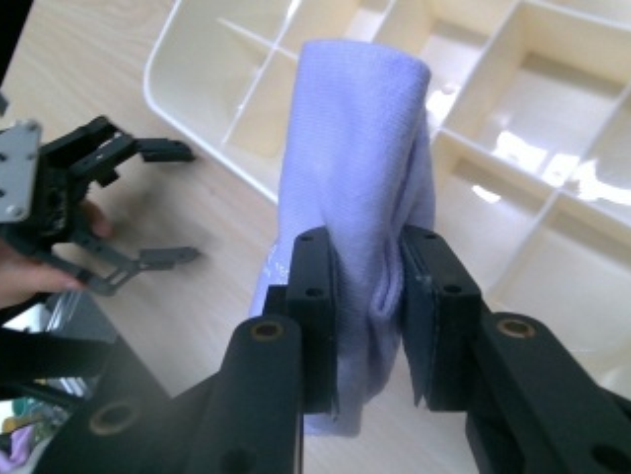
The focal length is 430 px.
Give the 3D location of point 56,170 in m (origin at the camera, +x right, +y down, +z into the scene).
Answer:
(-0.179, -0.046, 0.299)

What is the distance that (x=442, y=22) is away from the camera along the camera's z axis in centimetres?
24.4

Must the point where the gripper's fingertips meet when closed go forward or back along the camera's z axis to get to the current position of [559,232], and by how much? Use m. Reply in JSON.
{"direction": "forward", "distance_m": 0.091}

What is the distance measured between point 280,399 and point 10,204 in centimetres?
26.2

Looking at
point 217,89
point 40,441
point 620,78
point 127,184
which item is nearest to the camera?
point 620,78

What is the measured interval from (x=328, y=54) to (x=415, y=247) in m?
0.044

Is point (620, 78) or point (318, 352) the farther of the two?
point (620, 78)

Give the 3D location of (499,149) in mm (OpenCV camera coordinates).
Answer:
(97, -46, 223)

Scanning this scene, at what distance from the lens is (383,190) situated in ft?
0.280

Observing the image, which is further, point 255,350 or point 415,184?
point 415,184

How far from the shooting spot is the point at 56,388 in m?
1.352

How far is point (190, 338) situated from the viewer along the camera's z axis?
1.070 feet

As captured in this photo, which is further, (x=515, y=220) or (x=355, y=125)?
(x=515, y=220)

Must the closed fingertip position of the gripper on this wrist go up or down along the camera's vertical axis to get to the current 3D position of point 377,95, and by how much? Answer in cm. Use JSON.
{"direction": "up", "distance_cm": 3.4}

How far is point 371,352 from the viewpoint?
95 millimetres

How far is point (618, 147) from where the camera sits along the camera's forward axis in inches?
7.70

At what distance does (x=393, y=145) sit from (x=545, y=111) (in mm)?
171

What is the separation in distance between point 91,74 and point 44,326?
56.29 inches

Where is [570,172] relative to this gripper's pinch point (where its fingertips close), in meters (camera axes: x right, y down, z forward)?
(0.108, -0.037, 0.085)

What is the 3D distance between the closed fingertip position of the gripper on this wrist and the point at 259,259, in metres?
0.193

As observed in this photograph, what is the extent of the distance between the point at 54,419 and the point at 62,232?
1396 millimetres

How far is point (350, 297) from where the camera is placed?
3.58 inches

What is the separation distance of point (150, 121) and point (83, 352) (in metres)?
0.388

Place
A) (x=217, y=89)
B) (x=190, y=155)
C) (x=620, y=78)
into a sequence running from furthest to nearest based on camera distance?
(x=190, y=155), (x=217, y=89), (x=620, y=78)

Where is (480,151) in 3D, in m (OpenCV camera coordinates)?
(0.073, -0.038, 0.188)

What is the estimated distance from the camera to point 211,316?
12.50 inches

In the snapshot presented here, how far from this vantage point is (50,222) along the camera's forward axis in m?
0.284
